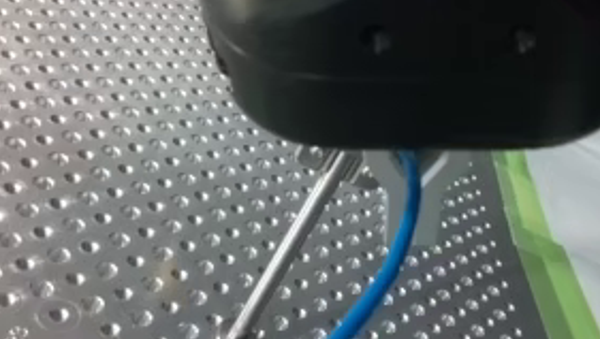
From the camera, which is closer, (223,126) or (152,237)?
(152,237)

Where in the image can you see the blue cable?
[351, 316]

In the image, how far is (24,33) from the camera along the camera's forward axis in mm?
402

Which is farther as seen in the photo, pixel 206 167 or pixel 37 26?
pixel 37 26

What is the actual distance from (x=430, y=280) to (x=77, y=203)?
199 millimetres

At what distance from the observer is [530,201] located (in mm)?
517

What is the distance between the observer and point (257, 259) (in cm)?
33.3

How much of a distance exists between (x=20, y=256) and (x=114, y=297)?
4.0 centimetres

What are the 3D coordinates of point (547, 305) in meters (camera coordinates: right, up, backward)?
(0.162, -0.090, -0.411)

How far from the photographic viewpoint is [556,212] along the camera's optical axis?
52.8 centimetres

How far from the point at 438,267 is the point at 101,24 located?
0.271 m

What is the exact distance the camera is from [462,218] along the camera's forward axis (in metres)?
0.450

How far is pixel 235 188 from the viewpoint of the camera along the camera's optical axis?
14.58 inches

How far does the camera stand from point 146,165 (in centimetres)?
35.8

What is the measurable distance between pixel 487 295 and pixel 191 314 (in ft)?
0.638

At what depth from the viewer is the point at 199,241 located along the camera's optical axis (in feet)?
1.067

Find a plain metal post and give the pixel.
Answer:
[278, 263]

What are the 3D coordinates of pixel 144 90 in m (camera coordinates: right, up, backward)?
(-0.094, 0.048, -0.408)

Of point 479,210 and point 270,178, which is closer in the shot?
point 270,178
